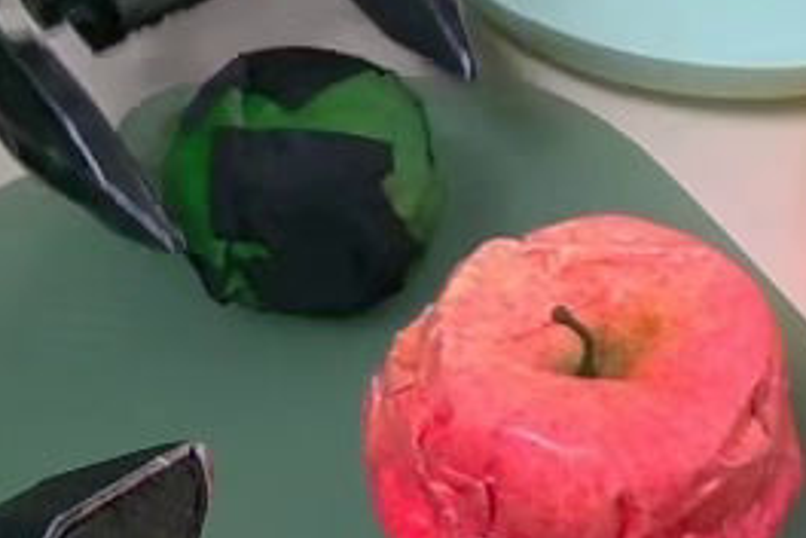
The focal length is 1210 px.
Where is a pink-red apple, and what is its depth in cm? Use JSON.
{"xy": [581, 429], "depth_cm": 18.8}
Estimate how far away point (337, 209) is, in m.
0.25
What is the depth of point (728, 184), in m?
0.32
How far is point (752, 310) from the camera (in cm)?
20.6
